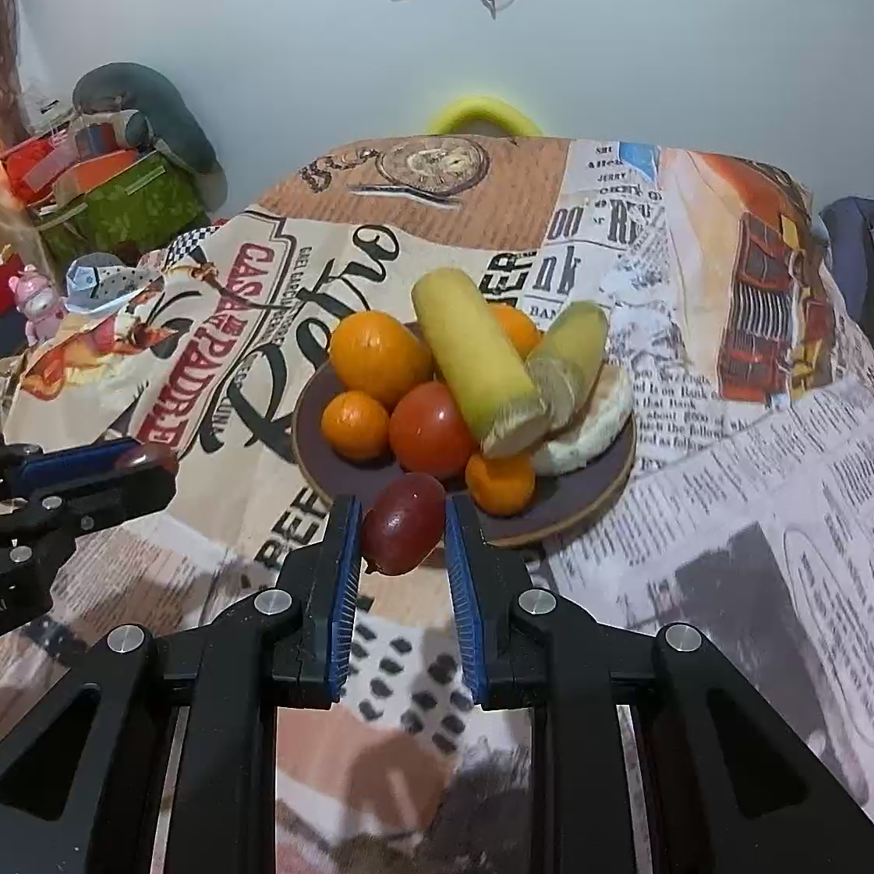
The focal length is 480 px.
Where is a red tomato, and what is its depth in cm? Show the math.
Location: (431, 438)
Opposite edges: (407, 393), (449, 477)
Apparent size = sqrt((449 - 407)**2 + (477 - 393)**2) = 94 px
Actual size ~ 4.6 cm
Depth = focal length * actual size / apparent size = 480 * 4.6 / 94 = 23.5 cm
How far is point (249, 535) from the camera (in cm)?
24.6
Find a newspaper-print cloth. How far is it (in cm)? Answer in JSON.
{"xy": [786, 512], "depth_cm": 18.5}
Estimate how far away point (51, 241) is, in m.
1.261
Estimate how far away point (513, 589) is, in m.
0.083
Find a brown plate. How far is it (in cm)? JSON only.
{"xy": [578, 495], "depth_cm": 21.6}
